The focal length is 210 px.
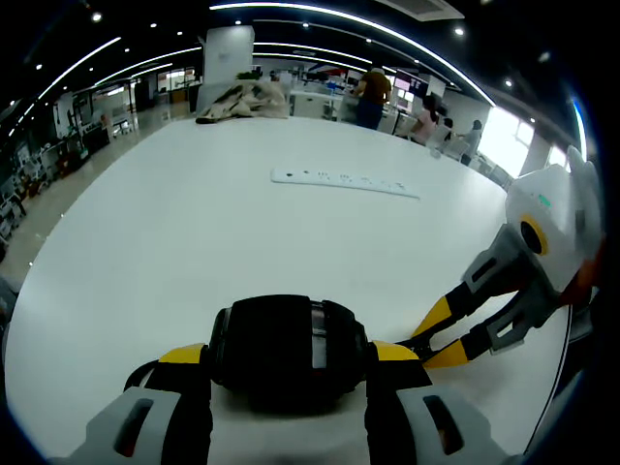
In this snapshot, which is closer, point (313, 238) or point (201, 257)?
point (201, 257)

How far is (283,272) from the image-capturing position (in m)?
0.198

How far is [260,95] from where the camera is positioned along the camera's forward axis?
0.777 meters

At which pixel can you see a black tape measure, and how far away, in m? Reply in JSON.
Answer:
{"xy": [290, 339], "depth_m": 0.070}

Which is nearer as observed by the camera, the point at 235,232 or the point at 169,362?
the point at 169,362

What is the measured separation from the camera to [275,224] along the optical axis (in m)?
0.246

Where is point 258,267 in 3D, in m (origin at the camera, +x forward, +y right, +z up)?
(0.198, -0.039, -0.022)

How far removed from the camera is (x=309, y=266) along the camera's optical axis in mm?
207

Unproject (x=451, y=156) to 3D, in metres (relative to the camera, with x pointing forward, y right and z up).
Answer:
(2.498, 2.589, 1.492)

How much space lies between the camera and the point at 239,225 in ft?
0.779

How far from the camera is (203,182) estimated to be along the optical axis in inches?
11.74

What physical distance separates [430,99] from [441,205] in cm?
336.7

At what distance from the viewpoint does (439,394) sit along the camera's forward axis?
0.048 m

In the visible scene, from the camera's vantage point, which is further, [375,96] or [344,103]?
[344,103]

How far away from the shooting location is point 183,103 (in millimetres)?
3870

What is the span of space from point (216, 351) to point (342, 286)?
0.467 ft

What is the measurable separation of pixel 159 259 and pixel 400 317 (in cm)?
25.7

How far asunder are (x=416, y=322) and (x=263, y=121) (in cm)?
73.1
